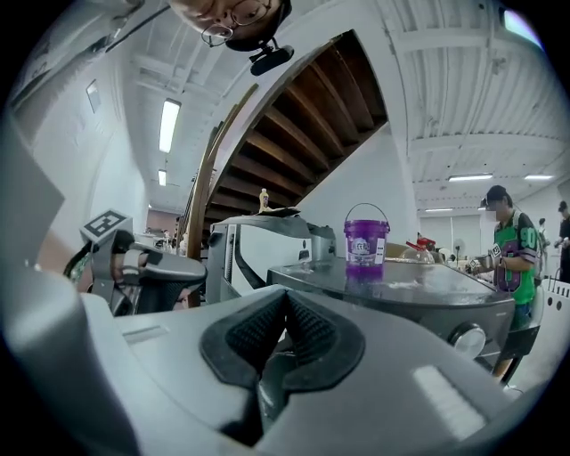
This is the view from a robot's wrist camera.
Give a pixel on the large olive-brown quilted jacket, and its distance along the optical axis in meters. I can't tell, because I don't see any large olive-brown quilted jacket.
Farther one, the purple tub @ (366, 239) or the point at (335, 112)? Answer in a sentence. The point at (335, 112) is the more distant one.
